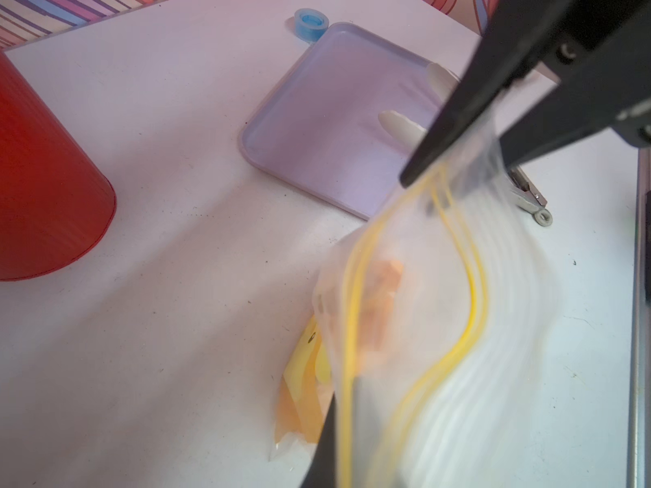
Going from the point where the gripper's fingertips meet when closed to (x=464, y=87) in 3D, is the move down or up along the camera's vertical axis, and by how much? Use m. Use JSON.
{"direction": "up", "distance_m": 0.098}

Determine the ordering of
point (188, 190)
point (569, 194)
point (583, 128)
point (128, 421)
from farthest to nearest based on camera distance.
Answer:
point (569, 194) > point (188, 190) > point (128, 421) > point (583, 128)

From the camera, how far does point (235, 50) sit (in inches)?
14.68

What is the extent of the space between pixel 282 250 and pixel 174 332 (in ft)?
0.333

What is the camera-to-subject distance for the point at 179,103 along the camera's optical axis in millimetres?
317

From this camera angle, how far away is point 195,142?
297mm

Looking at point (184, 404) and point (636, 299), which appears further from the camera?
point (636, 299)

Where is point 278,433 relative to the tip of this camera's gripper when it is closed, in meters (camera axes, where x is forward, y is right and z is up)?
(0.102, -0.041, -0.075)

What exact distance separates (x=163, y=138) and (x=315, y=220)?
0.175 meters

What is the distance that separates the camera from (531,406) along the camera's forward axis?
22.6 centimetres

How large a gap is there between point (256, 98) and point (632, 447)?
50.5cm

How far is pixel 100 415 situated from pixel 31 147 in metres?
0.159

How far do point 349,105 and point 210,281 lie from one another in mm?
270

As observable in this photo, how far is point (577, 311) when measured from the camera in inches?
10.79

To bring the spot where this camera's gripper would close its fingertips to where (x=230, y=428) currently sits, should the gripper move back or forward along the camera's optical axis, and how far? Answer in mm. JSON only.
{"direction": "forward", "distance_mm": 100}

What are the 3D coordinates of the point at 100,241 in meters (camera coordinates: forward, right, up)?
(0.239, -0.182, 0.002)

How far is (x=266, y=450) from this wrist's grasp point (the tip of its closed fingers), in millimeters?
136

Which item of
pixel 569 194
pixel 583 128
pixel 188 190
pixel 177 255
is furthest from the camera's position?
pixel 569 194

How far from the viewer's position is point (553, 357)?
24.9 centimetres

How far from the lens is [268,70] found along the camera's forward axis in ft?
1.199

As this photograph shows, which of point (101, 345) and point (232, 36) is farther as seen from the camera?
point (232, 36)

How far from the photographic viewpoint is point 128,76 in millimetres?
324

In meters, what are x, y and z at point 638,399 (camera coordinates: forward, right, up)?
(0.241, 0.305, -0.142)

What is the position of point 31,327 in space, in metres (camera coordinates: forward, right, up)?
(0.208, -0.202, -0.054)

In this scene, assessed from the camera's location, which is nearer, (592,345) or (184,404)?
(184,404)

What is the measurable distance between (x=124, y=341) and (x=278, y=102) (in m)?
0.279

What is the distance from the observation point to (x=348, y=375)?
9.0 cm
